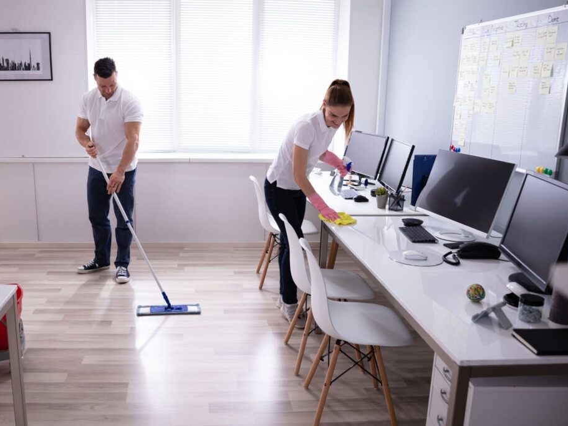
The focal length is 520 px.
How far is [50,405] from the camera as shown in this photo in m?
2.37

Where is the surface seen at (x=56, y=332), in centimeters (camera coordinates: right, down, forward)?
(-135, 71, 309)

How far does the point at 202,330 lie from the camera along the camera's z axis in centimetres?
314

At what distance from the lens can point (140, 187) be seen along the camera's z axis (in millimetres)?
4737

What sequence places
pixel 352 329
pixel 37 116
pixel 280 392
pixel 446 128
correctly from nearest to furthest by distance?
1. pixel 352 329
2. pixel 280 392
3. pixel 446 128
4. pixel 37 116

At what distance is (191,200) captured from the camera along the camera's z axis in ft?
15.8

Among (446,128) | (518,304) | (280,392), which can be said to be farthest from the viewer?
(446,128)

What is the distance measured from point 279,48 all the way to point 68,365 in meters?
3.39

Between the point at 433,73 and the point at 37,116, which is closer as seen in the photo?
the point at 433,73

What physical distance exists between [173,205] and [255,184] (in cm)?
140

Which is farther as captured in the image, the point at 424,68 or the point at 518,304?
the point at 424,68

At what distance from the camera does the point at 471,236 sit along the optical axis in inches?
103

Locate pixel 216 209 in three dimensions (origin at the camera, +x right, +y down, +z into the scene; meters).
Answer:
(-0.63, -0.03, 4.84)

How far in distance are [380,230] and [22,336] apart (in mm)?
1983

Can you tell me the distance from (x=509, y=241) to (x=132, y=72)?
3833mm

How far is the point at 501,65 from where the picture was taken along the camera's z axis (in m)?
2.87

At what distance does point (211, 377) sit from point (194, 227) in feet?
7.84

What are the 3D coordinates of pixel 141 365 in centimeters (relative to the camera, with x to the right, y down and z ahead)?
(-75, 80, 273)

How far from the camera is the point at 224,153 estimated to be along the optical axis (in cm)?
508

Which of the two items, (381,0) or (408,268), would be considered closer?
(408,268)

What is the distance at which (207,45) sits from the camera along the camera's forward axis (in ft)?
15.8

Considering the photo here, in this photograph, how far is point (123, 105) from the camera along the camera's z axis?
3716 mm

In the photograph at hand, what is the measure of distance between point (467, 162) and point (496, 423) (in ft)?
4.50
